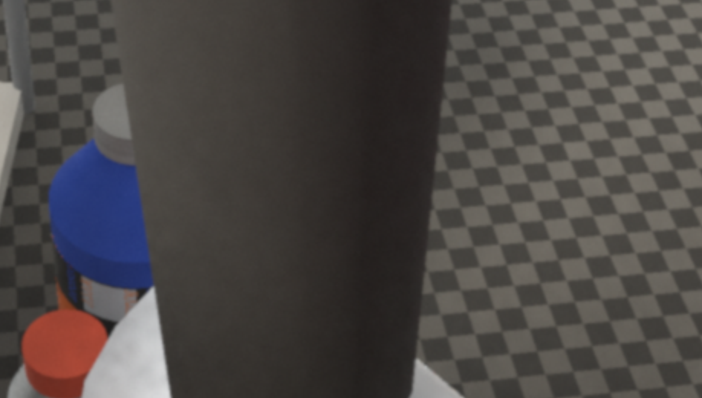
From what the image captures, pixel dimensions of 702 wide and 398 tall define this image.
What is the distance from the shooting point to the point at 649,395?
623mm

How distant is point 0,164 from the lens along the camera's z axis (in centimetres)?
65.9

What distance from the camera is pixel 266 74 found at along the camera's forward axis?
24.2 centimetres

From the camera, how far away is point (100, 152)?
1.674 ft

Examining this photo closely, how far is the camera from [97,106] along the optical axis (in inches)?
19.78

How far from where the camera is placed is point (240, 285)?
292mm

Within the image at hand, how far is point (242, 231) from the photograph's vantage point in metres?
0.277

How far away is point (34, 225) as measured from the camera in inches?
25.85
